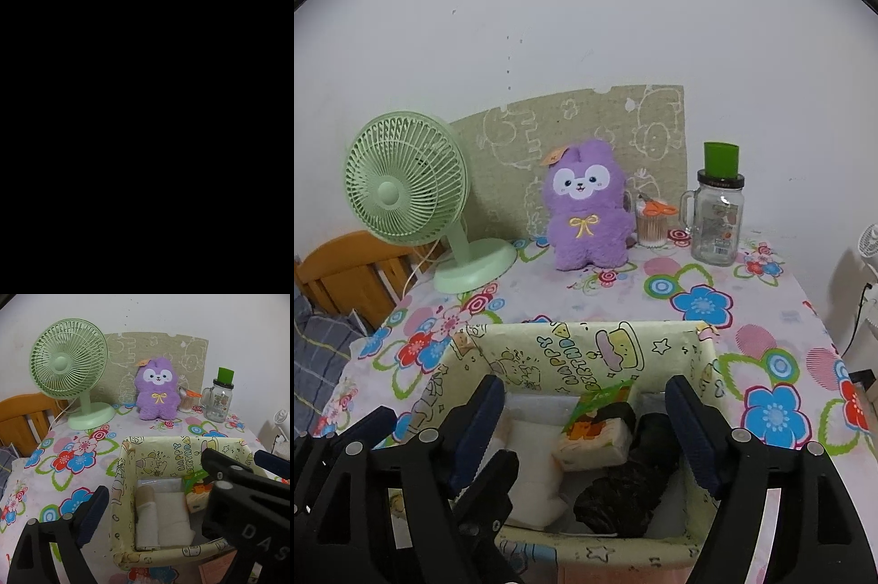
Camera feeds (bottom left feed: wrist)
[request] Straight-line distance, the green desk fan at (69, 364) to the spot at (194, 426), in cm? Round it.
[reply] 38cm
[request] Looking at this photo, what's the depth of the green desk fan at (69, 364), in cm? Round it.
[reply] 25cm, roughly.
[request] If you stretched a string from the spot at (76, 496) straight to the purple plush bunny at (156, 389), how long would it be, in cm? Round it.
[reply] Estimated: 35cm.
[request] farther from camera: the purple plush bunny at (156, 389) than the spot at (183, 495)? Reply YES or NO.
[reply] YES
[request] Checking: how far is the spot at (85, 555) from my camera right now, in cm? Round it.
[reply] It's about 14cm away.
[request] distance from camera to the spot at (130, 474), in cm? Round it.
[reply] Somewhere near 19cm.
